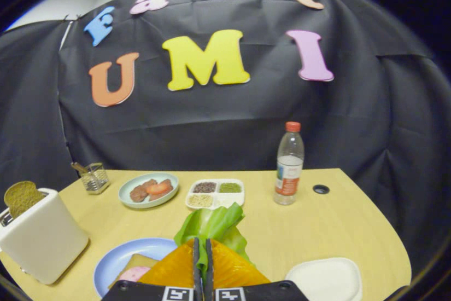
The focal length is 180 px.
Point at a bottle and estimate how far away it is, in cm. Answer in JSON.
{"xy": [289, 158], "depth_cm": 37.1}
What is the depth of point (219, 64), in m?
0.63
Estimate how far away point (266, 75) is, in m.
0.61
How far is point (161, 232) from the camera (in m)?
0.36
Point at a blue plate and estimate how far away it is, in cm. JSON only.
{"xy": [153, 248], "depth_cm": 28.5}
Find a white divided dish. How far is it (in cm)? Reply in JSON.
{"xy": [223, 199], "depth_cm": 45.5}
